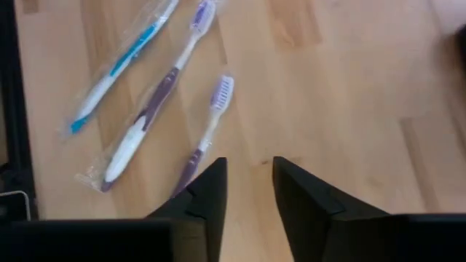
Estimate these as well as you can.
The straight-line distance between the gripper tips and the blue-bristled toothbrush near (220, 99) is 9.4 centimetres.
